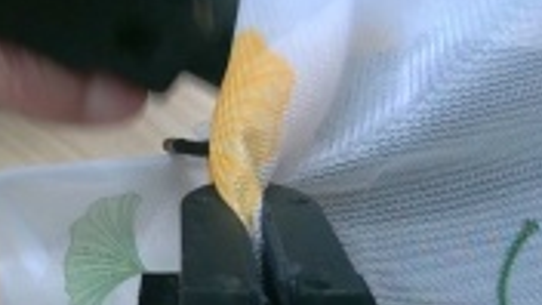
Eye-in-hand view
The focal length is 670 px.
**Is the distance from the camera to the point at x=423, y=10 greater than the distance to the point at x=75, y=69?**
yes

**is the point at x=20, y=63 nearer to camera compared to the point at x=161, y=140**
yes

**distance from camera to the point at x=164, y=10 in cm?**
Somewhere near 12.6 cm.

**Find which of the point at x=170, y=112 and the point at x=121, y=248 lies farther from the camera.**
That would be the point at x=170, y=112.

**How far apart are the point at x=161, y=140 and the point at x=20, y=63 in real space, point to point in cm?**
Close to 16.4 cm.

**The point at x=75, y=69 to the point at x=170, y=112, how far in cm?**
Around 17.4 cm, point to point.

